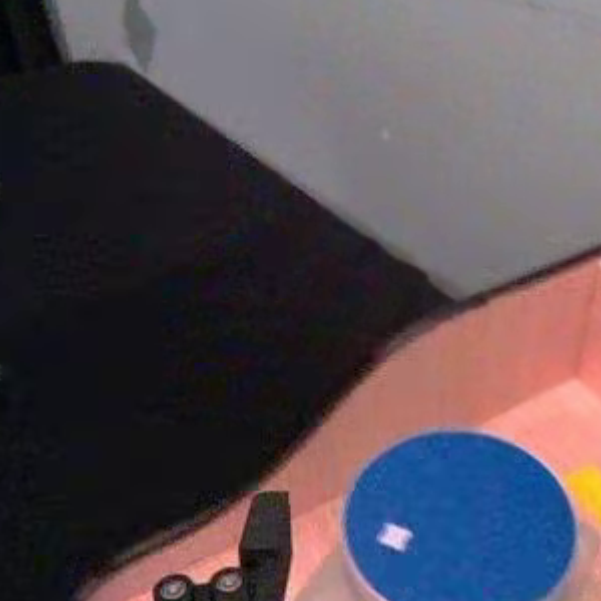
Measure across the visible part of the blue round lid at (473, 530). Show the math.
Actual span ~ 4.8 cm
Endpoints: (345, 530), (575, 530)
Span in pixels = 575 - 345 = 230 px
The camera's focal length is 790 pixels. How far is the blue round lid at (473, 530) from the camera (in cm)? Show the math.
Depth = focal length * actual span / span in pixels = 790 * 4.8 / 230 = 16.5 cm
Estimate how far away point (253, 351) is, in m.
0.424
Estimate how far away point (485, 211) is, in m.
0.417
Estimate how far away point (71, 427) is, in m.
0.377
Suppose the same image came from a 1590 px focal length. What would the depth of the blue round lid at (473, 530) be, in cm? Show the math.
Depth = focal length * actual span / span in pixels = 1590 * 4.8 / 230 = 33.2 cm
